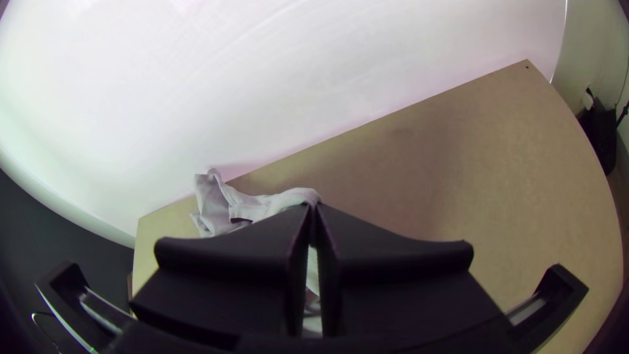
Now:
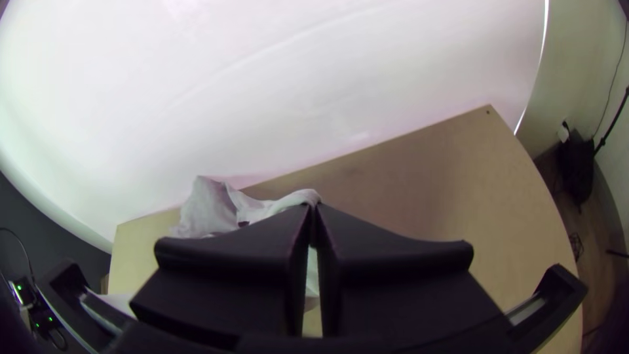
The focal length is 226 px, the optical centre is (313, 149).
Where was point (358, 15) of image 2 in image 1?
out of view
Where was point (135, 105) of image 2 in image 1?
[144, 79]
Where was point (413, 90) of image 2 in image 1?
[453, 41]
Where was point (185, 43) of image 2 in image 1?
out of view
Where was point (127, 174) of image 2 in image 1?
[142, 160]
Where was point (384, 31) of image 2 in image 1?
out of view
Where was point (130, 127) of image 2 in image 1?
[141, 106]
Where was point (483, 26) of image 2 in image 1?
out of view
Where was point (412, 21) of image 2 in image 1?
out of view
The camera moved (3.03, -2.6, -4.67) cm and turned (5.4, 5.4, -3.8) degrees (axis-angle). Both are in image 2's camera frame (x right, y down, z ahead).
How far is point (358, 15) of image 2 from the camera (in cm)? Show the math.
In image 1: out of view, so can't triangulate
Depth by eye ≈ 25.8 cm
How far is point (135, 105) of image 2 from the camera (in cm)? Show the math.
In image 1: (144, 79)
Lens distortion: too large to triangulate
Depth by eye ≈ 29.5 cm
